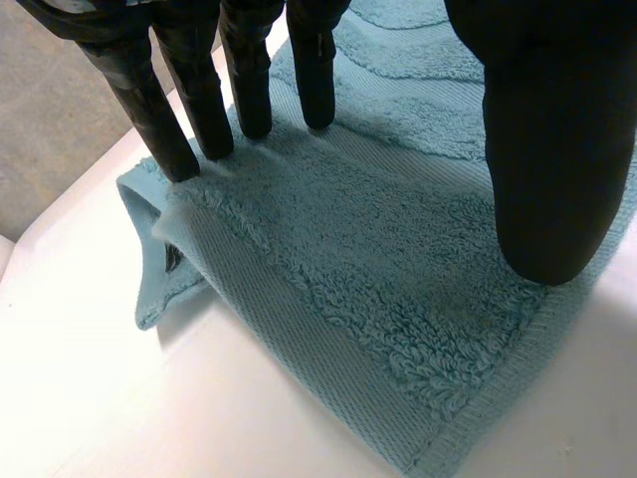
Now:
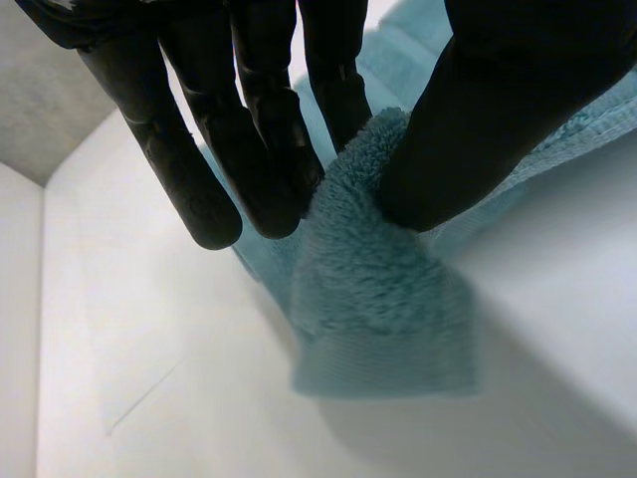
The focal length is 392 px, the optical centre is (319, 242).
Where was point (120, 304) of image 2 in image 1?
out of view
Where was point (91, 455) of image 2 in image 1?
out of view
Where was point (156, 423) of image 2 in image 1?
out of view
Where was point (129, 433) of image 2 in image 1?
out of view
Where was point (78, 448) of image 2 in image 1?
out of view
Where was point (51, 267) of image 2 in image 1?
out of view
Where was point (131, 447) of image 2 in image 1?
out of view
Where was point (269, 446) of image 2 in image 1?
out of view
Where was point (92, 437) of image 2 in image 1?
out of view
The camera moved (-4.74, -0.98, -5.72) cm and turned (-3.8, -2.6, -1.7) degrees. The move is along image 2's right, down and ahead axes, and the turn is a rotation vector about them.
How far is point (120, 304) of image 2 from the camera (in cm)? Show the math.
Same point in image 1: out of view, so can't triangulate
Depth ~ 33.5 cm
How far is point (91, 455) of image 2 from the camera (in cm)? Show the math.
Same point in image 1: out of view, so can't triangulate
Depth ~ 26.5 cm
